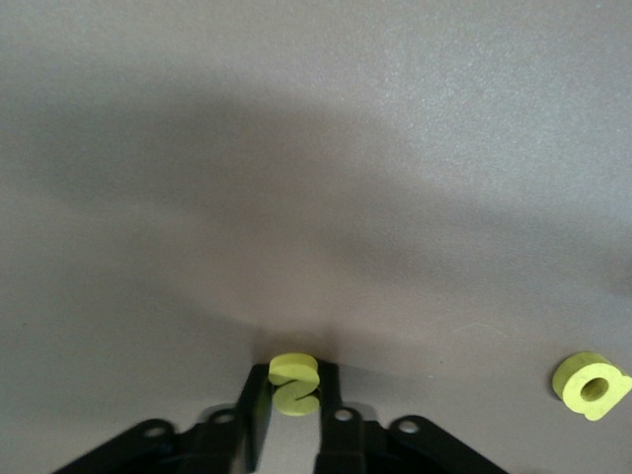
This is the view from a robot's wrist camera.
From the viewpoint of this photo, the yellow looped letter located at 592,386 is 0.154 meters away.
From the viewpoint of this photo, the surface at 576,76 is 0.120 meters away.
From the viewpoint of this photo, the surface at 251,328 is 0.147 meters away.
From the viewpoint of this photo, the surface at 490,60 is 0.118 meters away.
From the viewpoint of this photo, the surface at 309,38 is 0.116 meters away.
